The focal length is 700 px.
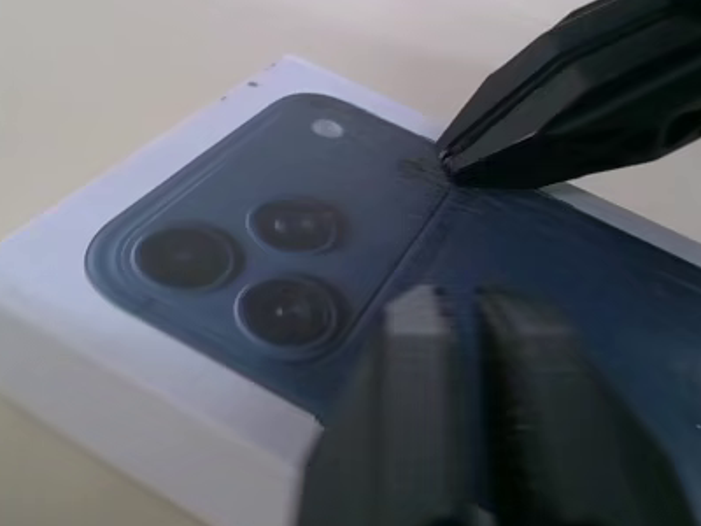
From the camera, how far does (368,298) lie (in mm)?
115

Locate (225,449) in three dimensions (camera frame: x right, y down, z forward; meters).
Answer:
(-0.017, 0.026, 0.097)

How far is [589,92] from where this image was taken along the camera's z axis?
0.392 feet

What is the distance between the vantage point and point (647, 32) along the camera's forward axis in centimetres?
12.3

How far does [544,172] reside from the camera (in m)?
0.140

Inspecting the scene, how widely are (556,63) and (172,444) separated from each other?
0.092 meters

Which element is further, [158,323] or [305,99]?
[305,99]

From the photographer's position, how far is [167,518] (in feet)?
0.369

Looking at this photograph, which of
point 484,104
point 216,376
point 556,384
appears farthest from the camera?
point 484,104

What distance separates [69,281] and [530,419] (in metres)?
0.073

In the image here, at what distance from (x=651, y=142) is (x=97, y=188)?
0.101m

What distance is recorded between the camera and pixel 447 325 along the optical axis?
0.081m

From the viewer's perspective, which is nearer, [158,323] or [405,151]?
[158,323]

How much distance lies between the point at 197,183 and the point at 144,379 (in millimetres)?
44

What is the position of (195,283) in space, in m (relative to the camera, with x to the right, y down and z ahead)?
(-0.024, 0.003, 0.111)

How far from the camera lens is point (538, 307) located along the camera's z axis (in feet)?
0.271

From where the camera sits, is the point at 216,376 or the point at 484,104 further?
the point at 484,104

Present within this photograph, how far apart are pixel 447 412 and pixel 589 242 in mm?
85

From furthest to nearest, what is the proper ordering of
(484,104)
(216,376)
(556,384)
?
(484,104) → (216,376) → (556,384)

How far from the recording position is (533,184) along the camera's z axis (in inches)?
5.71

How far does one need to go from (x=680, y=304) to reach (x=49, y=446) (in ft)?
0.386

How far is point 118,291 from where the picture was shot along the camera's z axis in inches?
4.18

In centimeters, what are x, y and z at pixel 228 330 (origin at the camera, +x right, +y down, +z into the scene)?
(-1.8, 1.0, 10.5)
